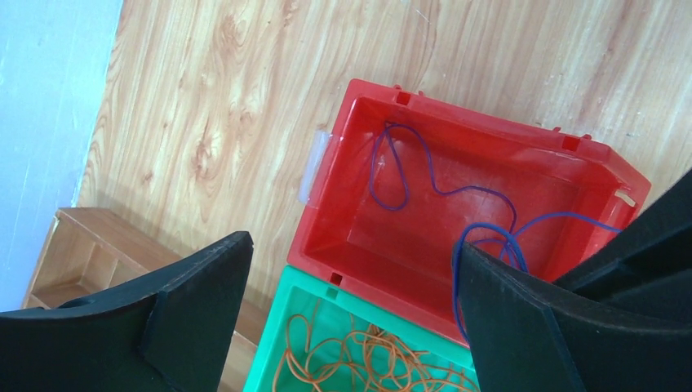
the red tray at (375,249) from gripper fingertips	0.13 meters
